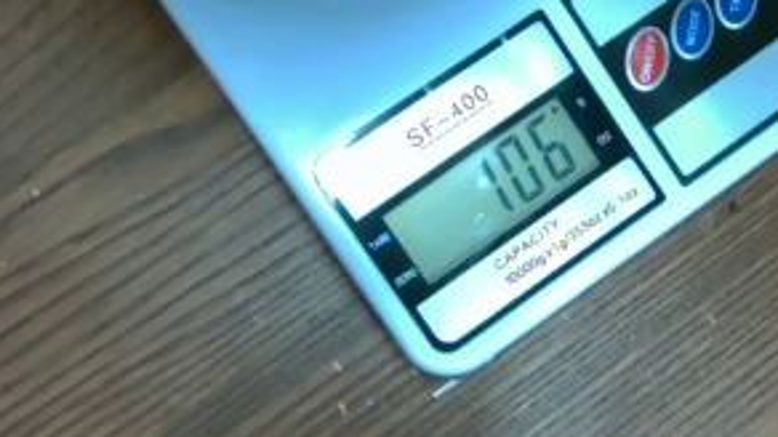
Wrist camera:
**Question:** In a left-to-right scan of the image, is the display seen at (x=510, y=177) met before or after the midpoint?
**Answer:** after

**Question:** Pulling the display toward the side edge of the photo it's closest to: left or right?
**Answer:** right

